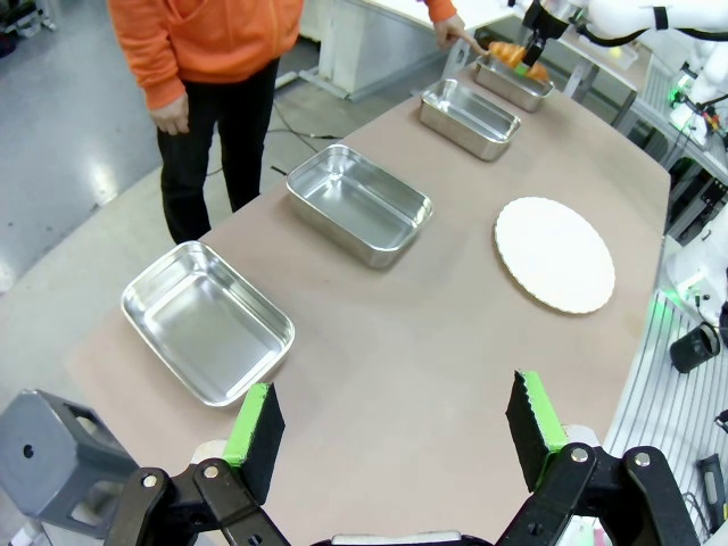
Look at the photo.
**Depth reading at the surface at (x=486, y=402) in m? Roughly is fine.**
0.47

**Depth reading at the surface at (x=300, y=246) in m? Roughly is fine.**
0.55

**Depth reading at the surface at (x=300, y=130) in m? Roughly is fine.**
2.04

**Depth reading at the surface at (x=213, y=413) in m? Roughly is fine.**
0.41

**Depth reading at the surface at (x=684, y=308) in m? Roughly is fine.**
0.79

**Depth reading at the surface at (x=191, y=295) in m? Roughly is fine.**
0.48

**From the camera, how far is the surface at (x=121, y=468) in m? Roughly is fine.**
0.83

